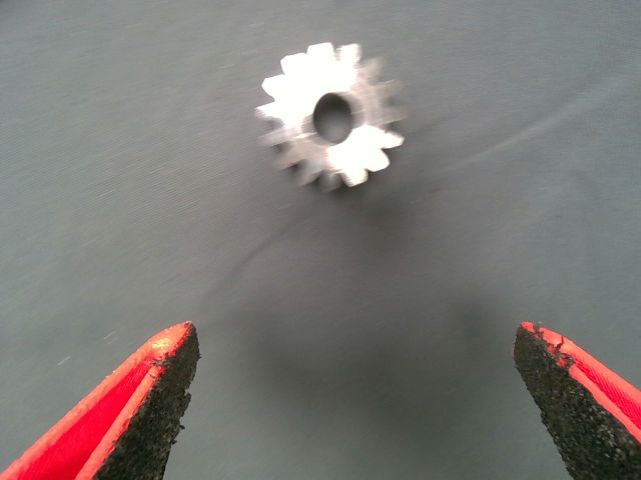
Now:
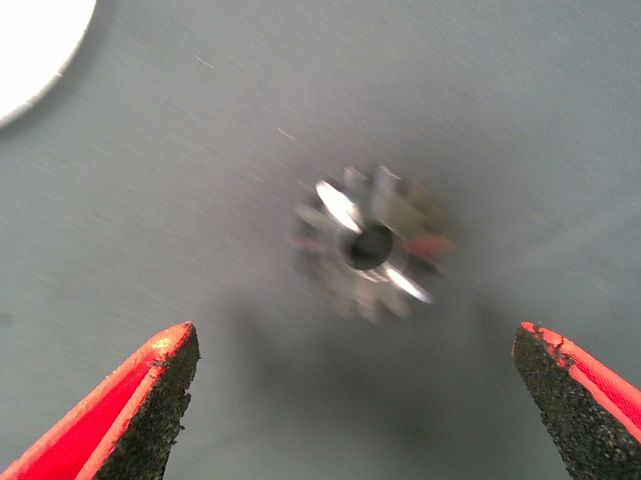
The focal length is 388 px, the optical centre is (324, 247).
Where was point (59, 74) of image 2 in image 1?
out of view
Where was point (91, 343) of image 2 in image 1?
[47, 231]
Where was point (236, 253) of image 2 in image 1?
[194, 137]
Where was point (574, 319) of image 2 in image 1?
[509, 210]
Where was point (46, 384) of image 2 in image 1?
[0, 275]
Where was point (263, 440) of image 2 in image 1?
[220, 332]
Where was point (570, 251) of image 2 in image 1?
[504, 143]
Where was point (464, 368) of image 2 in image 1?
[410, 258]
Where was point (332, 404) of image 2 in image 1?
[286, 294]
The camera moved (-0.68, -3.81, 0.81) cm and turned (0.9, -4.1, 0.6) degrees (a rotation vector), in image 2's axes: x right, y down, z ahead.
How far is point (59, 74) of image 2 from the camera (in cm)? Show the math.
Match in image 1: out of view, so can't triangulate
Depth ≈ 11.5 cm
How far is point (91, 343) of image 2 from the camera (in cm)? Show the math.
Match in image 1: (47, 231)
Lens distortion: small
With the camera's turn undone = (47, 231) rotated by (-0.9, 4.1, -0.6) degrees = (87, 240)
Shift in y = 240 - 343 = -103 px
Pixels from centre = 240 - 247 = -7 px
Depth = (focal length × move down - pixels from centre × move ahead) / shift = (388 × (-3.81) - (-7) × 0.81) / (-103) = (-1478.28 - (-5.67)) / (-103) = -1472.61 / (-103) = 14.3 cm
